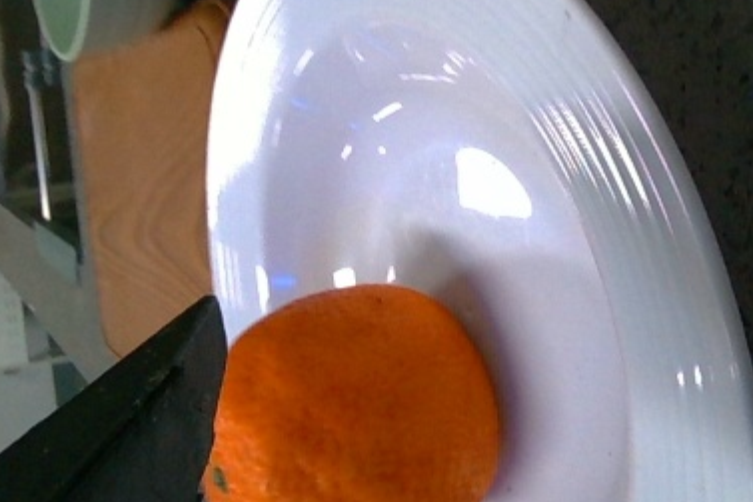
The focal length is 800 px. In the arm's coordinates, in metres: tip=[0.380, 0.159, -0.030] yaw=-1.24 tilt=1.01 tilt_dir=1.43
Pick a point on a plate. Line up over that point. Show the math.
Plate: pixel (668, 313)
Where the gripper would land: (681, 280)
Offset right in the picture ≈ -0.003 m
Offset up in the picture ≈ -0.006 m
Picture right, in the arm's axes = (cos(yaw), sin(yaw)) = (cos(-1.24), sin(-1.24)) = (0.325, -0.946)
Picture up, in the arm's axes = (-sin(yaw), cos(yaw)) = (0.946, 0.325)
Move = offset right × picture right + offset up × picture up = -0.003 × (0.325, -0.946) + (-0.006) × (0.946, 0.325) = (-0.007, 0.001) m
Goal = tip + move = (0.380, 0.159) + (-0.007, 0.001) = (0.373, 0.160) m
Distance to move = √((-0.007)² + 0.001²) = 0.007 m
Lined up already (within 0.02 m)? 0.007 < 0.02, so yes
